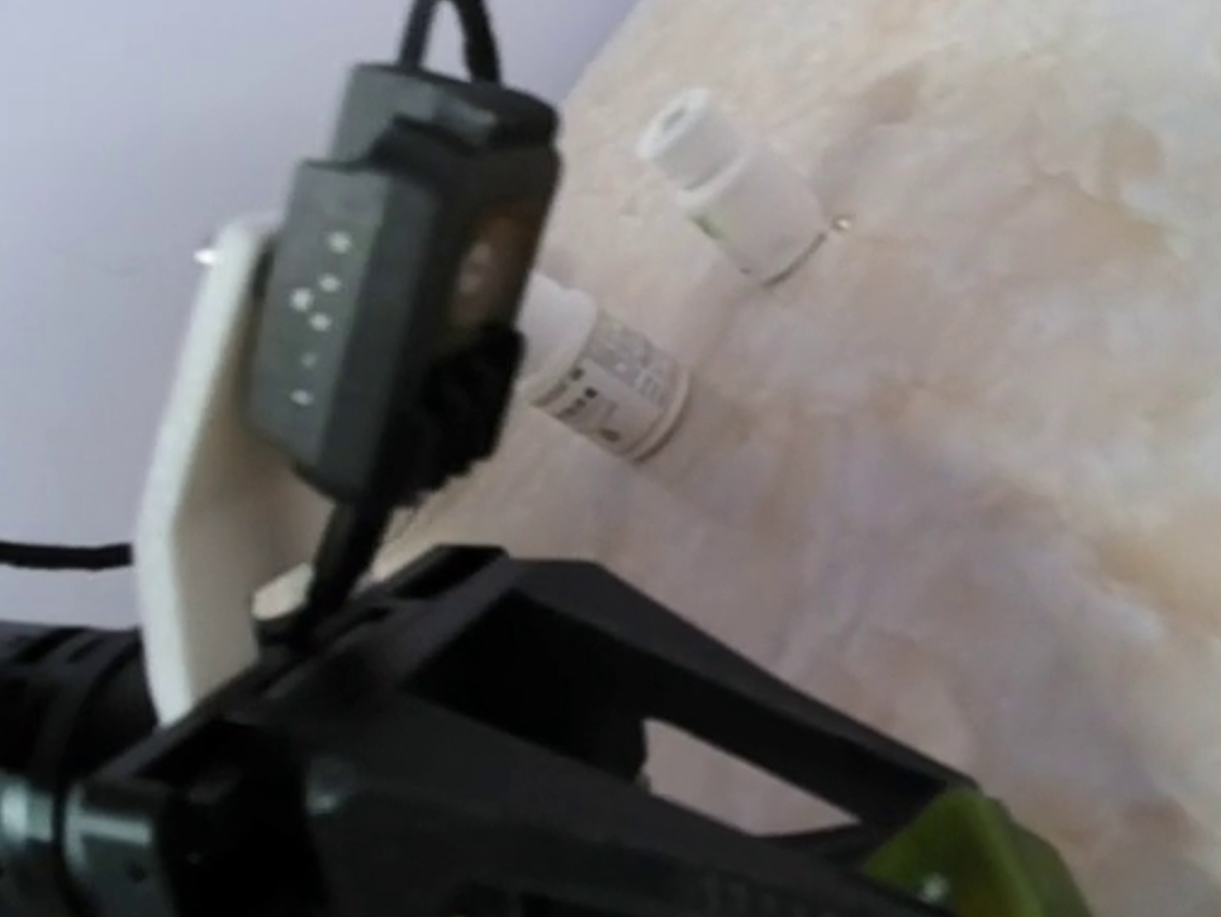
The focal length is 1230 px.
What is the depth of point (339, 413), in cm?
14.6
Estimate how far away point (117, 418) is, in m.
0.64
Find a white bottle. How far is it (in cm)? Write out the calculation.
Pixel: (758, 211)
Edge pixels: (661, 112), (806, 257)
Apparent size = √((806 − 661)² + (257 − 112)²) = 205 px
Actual size ≈ 5.5 cm
Distance = focal length × actual size / apparent size = 1230 × 5.5 / 205 = 33.0 cm
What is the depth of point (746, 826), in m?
0.24
